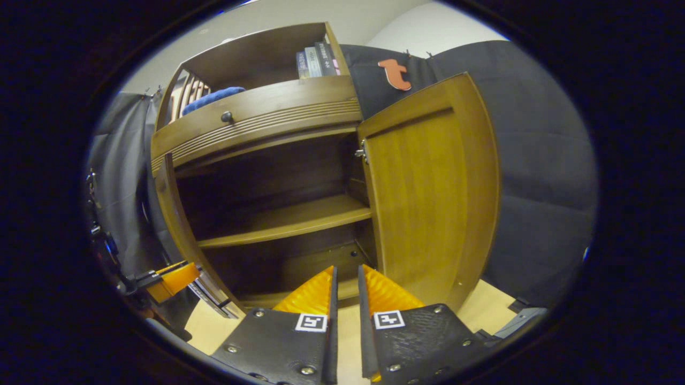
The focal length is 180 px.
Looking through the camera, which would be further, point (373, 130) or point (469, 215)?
point (373, 130)

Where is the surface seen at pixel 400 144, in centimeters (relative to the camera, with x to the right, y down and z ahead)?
(8.2, -8.6, 22.6)

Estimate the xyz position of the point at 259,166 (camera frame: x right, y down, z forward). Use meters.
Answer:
(-0.314, -0.133, 0.584)

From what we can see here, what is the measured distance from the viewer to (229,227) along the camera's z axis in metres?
0.441

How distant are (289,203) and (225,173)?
30.7cm

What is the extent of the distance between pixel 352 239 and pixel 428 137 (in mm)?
669

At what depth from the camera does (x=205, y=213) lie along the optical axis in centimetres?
45.7

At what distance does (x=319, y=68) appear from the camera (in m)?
0.401

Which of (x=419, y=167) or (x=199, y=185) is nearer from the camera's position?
(x=419, y=167)

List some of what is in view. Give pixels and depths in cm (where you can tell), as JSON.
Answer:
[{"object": "small knob", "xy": [227, 115], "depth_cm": 26.1}, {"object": "blue cloth", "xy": [211, 97]}, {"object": "shoe cabinet", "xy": [257, 177], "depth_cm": 59.2}]

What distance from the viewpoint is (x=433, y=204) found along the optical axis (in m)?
0.195

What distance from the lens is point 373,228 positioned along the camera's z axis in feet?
1.337

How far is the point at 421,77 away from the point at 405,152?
108.8 cm

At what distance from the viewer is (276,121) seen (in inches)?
11.91

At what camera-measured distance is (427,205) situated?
0.206 meters

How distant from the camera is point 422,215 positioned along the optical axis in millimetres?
221

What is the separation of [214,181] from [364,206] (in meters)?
0.600
